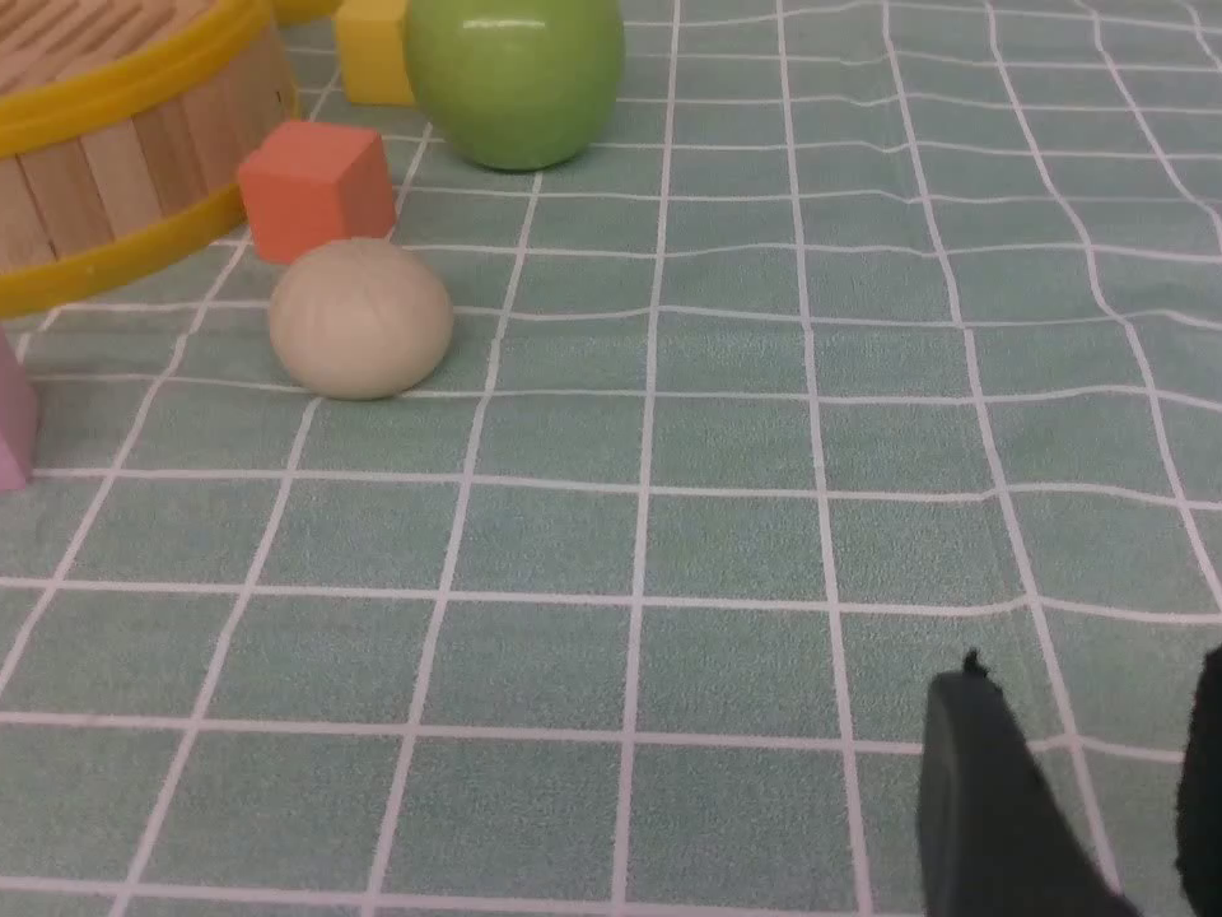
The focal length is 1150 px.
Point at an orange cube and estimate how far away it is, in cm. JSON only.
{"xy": [318, 195], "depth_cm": 37.2}
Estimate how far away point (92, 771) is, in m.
0.252
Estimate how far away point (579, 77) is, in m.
0.408
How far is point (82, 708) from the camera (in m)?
0.264
